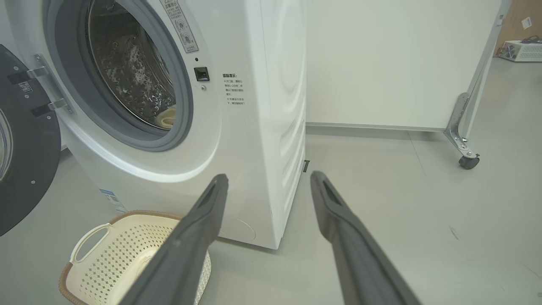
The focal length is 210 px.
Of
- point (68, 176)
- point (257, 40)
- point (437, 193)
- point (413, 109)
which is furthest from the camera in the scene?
point (68, 176)

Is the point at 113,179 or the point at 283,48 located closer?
the point at 283,48

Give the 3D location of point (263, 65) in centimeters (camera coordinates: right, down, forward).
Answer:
(-1.3, -13.0, 31.4)

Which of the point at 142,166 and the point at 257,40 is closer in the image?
the point at 257,40

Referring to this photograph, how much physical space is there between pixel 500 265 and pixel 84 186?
1.43 m

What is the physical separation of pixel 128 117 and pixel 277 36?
17.27 inches

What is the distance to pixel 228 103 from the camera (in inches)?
12.86

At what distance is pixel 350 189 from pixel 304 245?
0.896ft

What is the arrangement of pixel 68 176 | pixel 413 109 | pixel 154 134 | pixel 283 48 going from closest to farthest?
pixel 283 48 → pixel 154 134 → pixel 413 109 → pixel 68 176

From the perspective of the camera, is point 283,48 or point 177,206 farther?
point 177,206

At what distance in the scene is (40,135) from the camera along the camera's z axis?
435mm

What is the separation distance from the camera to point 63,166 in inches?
39.67

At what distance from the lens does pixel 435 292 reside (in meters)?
0.46

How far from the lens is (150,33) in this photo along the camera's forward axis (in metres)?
0.31

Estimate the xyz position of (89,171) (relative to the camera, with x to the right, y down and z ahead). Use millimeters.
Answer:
(-533, 55, 594)

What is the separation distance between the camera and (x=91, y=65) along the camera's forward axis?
0.47 m

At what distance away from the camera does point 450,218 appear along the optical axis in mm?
610

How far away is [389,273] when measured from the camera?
0.198 ft

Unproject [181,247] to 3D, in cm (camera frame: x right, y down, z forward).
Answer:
(-2.9, 3.1, 6.7)

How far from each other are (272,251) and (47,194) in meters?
1.00

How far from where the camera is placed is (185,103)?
37.3 cm

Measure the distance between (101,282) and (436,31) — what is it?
4.080 feet

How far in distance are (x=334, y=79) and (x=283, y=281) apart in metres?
0.73
